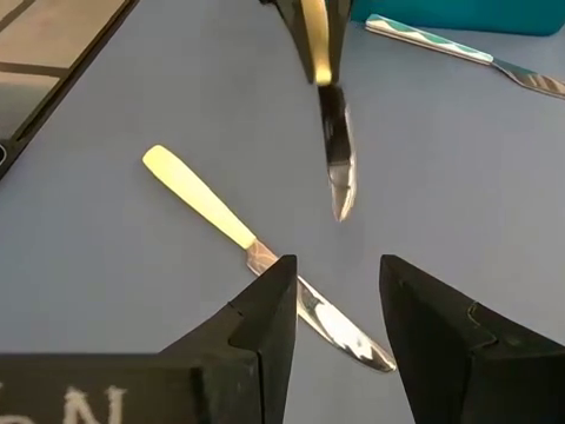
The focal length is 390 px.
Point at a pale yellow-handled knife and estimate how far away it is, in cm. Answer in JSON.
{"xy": [321, 316], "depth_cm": 21.5}
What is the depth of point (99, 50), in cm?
37.2
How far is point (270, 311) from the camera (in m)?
0.072
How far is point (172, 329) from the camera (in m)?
0.214
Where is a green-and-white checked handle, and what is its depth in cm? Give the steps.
Position in the image: (379, 24)
Endpoints: (366, 20), (491, 62)
Size in pixels = sqrt((491 - 366)**2 + (62 - 20)**2) = 132 px
Physical size ~ 11.9 cm
Distance from the camera = focal length * physical size / size in pixels = 390 * 11.9 / 132 = 35.2 cm
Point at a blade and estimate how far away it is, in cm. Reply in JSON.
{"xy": [529, 78], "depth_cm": 32.0}
